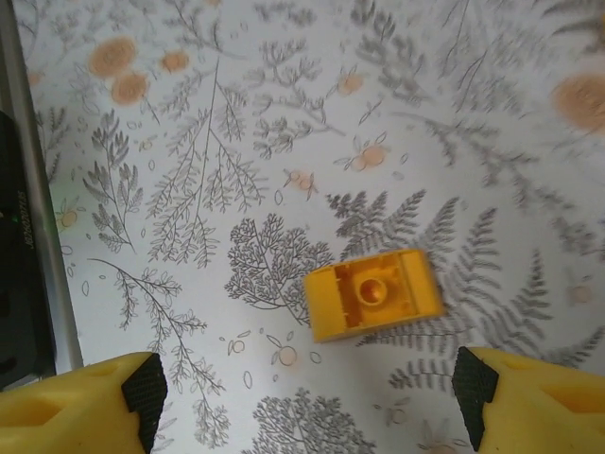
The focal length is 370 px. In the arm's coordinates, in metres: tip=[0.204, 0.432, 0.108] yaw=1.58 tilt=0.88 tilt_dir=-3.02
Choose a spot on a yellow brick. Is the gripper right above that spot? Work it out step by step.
Yellow brick: pixel (375, 294)
Spot straight below the gripper: (333, 381)
Gap right in the image ≈ 0.022 m
Gap up in the image ≈ 0.036 m
Image right, in the arm's axes = (cos(yaw), sin(yaw)) = (cos(1.58), sin(1.58)) = (-0.009, 1.000)
Image up, in the arm's axes = (-sin(yaw), cos(yaw)) = (-1.000, -0.009)
Move = gap right × image right + gap up × image up = 0.022 × (-0.009, 1.000) + 0.036 × (-1.000, -0.009) = (-0.036, 0.022) m
Target = tip + move = (0.204, 0.432) + (-0.036, 0.022) = (0.168, 0.454) m
Distance to move = √((-0.036)² + 0.022²) = 0.042 m
Lined up (within 0.02 m)? 0.042 ≥ 0.02, so no
